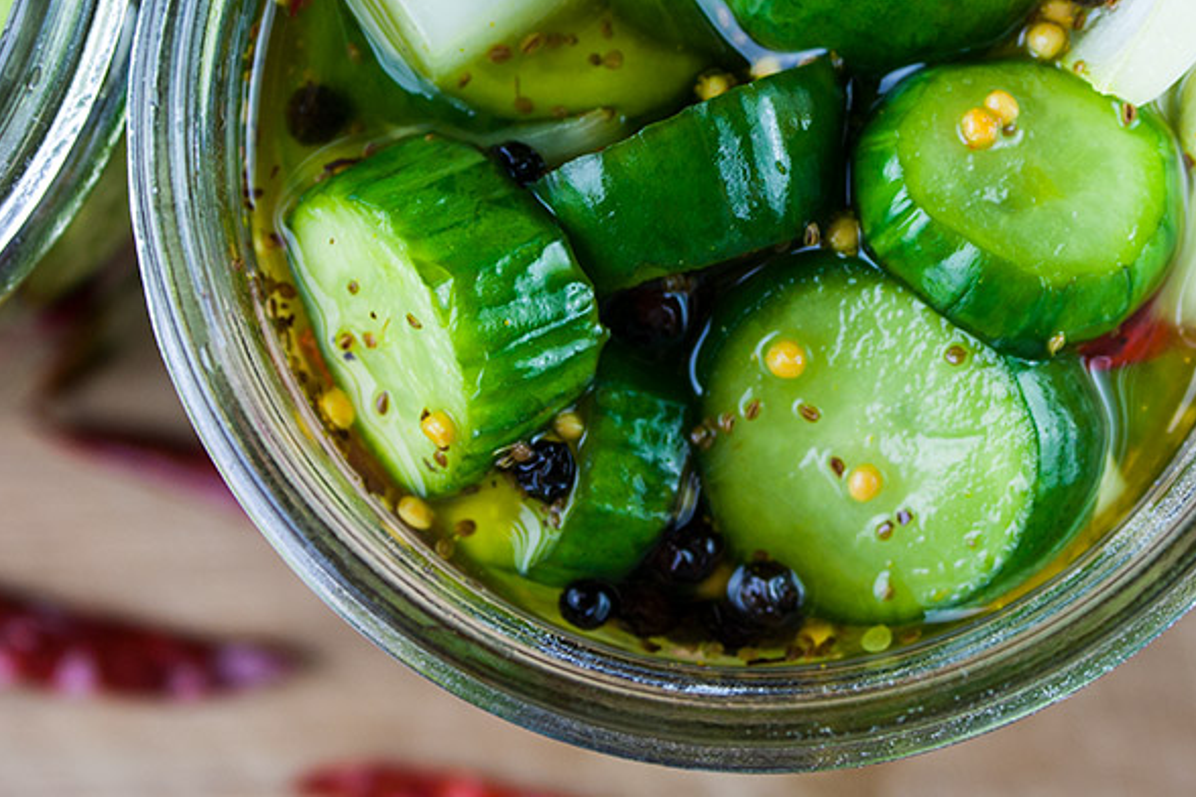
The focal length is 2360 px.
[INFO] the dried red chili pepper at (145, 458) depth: 22.9 centimeters
